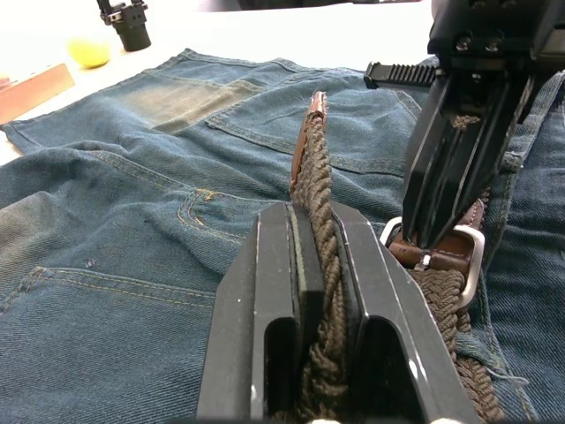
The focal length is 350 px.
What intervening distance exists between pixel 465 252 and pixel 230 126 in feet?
0.800

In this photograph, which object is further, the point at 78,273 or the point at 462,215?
the point at 78,273

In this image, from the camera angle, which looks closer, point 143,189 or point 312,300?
point 312,300

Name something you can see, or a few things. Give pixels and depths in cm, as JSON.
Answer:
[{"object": "silver buckle", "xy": [474, 256], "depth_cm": 15.2}]

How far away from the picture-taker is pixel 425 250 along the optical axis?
153 mm

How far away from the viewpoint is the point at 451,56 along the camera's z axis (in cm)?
13.9

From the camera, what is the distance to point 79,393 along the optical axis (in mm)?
165

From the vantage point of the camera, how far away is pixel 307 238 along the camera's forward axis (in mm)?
71

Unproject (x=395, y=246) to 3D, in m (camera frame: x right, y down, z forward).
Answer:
(0.054, 0.018, 0.160)

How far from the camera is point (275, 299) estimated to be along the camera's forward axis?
5.9cm

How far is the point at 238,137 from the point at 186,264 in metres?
0.151

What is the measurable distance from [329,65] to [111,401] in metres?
0.415

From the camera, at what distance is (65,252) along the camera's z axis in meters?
0.238

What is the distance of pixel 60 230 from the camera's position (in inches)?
9.84

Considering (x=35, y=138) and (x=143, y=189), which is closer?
(x=143, y=189)

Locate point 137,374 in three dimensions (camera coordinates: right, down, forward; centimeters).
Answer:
(-6.9, 8.2, 16.8)

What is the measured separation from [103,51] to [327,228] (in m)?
0.675

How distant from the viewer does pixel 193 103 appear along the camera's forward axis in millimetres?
405
